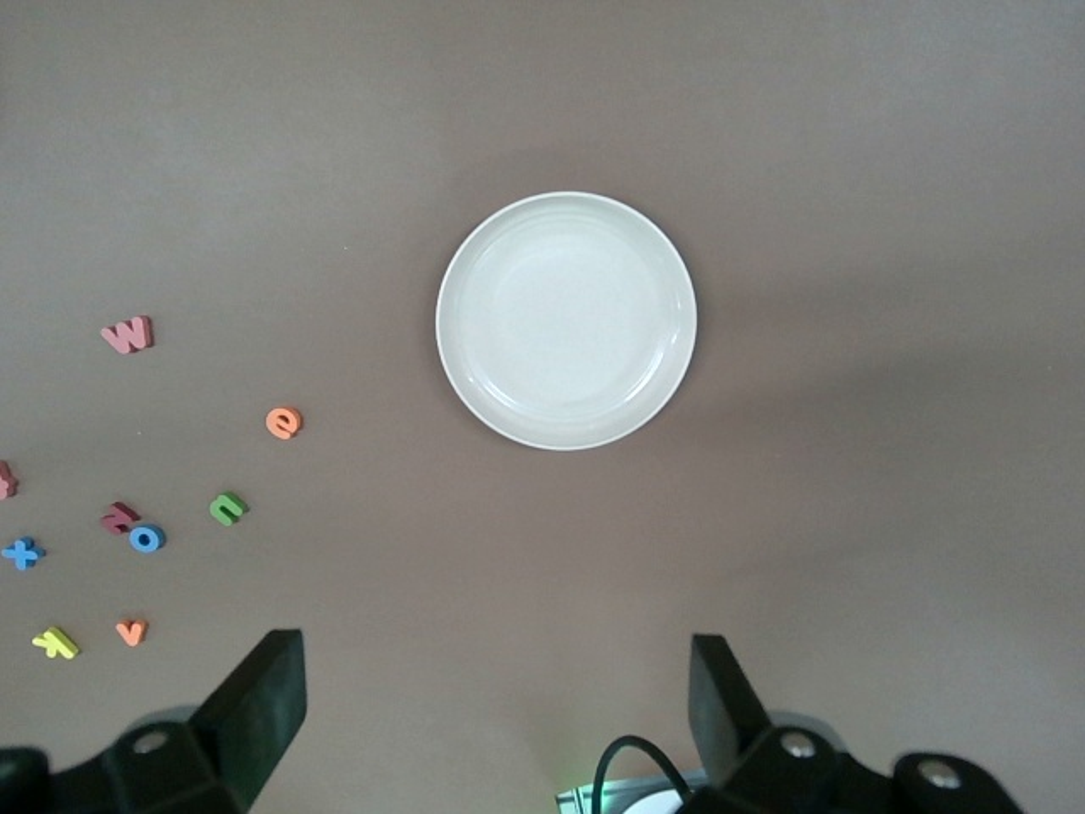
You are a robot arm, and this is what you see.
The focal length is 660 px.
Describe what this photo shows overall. A plain grey-brown surface has a round white plate near the middle and several small colourful letter shapes scattered on the left. Two dark gripper fingers reach in from the bottom, with a black cable and part of another object between them.
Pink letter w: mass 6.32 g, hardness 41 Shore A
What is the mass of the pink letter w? The pink letter w has a mass of 6.32 g.
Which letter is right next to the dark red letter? The blue letter o is right next to the dark red letter.
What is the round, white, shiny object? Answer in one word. Plate
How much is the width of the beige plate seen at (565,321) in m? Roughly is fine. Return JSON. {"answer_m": 0.20}
